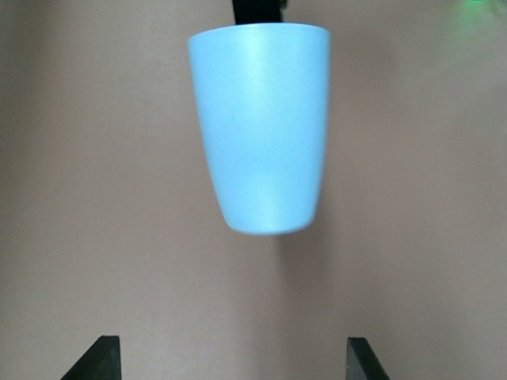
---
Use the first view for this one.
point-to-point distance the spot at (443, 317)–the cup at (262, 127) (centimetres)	43.6
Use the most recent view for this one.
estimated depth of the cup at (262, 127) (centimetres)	25.7
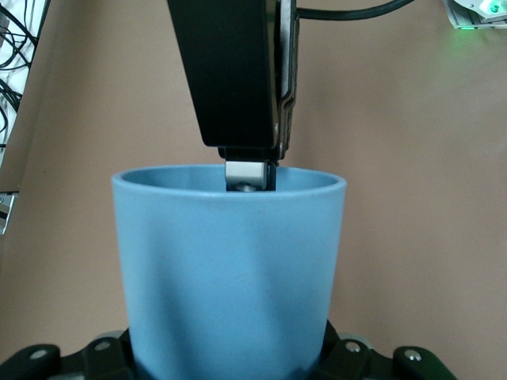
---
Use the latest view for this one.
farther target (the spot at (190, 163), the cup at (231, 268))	spot at (190, 163)
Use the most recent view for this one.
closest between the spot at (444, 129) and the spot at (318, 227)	spot at (318, 227)
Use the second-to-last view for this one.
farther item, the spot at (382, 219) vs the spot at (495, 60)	spot at (495, 60)
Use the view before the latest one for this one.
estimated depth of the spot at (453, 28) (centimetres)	74.6
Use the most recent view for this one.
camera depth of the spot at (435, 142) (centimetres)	57.4
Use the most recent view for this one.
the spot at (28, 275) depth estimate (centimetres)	47.0
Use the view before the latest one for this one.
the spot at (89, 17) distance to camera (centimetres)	70.2
